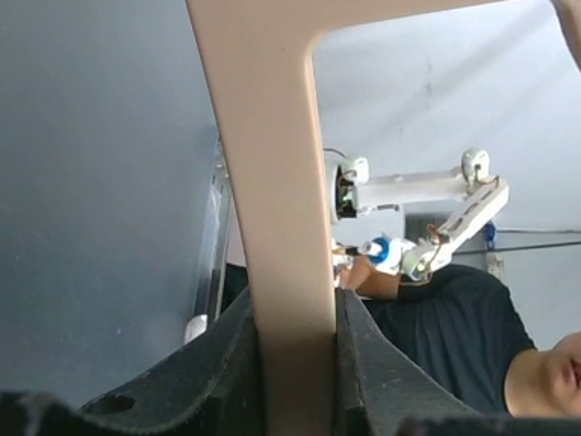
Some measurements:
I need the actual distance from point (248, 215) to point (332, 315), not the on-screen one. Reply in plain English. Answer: Just about 0.025 m.
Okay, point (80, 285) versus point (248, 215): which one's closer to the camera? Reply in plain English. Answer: Point (248, 215), by the look of it.
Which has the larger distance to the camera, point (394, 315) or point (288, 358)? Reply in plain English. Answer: It's point (394, 315).
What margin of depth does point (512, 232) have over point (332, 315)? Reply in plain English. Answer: 2.372 m behind.
